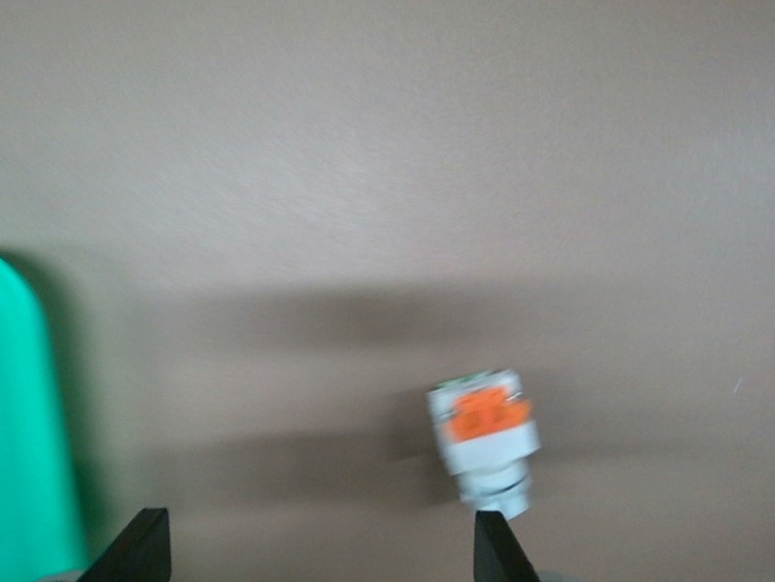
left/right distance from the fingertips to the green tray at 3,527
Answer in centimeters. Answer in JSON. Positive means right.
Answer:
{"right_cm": -16}
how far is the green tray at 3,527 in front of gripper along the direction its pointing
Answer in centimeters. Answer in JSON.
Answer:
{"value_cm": 8}
